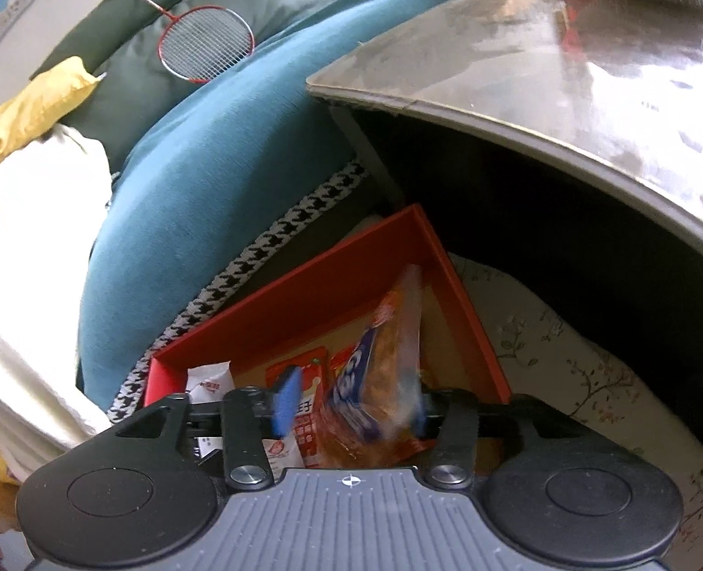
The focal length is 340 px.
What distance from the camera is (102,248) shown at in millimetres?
278

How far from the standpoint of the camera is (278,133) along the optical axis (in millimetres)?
259

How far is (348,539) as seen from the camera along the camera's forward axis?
0.130 feet

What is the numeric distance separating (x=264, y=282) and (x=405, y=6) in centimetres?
33.2

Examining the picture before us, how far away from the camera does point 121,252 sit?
0.259m

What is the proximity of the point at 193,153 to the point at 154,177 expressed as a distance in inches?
2.47

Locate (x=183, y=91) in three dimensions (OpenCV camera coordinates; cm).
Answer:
(-35.8, -41.7, 57.5)

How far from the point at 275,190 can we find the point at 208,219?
0.204 ft

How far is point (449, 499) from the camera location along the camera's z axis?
4.8cm

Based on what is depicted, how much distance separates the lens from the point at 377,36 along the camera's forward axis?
0.260m

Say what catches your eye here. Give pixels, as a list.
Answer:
- blurred orange-and-blue snack packet [374,375]

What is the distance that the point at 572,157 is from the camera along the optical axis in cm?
8.8

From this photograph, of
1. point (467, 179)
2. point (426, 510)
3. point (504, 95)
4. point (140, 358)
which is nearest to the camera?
point (426, 510)

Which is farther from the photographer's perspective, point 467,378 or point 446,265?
point 467,378

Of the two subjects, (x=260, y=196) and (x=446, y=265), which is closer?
(x=446, y=265)

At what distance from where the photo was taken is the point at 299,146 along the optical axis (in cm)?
26.9

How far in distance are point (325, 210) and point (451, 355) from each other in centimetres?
17.1

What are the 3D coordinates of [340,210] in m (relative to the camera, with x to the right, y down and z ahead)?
(-0.011, -0.072, 0.323)
